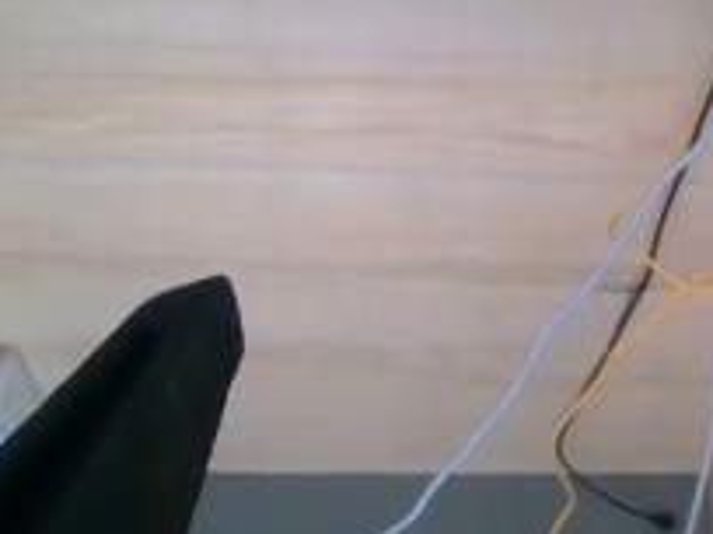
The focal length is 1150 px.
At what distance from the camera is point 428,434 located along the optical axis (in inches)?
52.26

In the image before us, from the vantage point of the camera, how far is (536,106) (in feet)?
3.27

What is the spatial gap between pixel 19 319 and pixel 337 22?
51.0cm

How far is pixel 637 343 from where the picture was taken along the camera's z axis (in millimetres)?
1172

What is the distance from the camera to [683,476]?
1.31 metres

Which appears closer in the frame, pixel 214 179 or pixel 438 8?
pixel 438 8

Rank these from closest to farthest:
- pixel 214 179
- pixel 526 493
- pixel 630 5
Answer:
pixel 630 5
pixel 214 179
pixel 526 493

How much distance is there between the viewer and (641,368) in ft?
3.93

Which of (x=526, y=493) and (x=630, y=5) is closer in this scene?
(x=630, y=5)

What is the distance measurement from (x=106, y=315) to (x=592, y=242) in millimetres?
506

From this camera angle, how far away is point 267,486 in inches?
54.80

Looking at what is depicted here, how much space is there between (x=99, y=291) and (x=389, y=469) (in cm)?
38.6

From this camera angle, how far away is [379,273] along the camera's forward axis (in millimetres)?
1162

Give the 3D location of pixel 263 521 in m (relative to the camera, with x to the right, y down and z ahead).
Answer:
(-0.098, 0.294, 1.362)

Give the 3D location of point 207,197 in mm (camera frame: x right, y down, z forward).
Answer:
(-126, -61, 1126)

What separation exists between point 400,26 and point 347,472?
0.61m

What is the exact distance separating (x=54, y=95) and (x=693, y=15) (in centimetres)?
54.3

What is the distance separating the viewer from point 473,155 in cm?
104.3

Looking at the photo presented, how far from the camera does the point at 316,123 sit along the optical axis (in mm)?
1048

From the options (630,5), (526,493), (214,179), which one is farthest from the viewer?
(526,493)

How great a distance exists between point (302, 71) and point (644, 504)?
63.5 centimetres

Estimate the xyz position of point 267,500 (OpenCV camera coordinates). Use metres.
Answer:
(-0.095, 0.273, 1.380)
